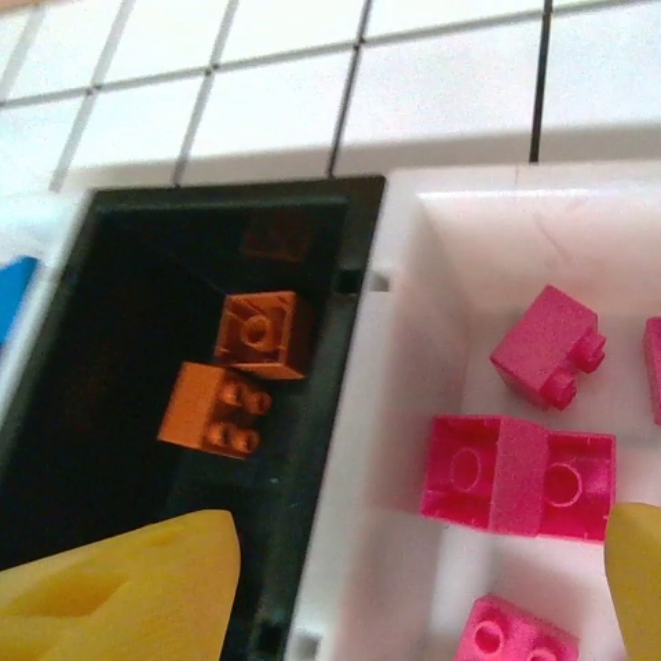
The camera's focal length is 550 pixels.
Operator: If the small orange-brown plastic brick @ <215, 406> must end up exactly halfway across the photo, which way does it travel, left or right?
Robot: right
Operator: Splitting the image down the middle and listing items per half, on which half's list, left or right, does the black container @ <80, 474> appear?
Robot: left
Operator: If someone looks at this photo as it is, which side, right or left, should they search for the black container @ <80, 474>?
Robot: left
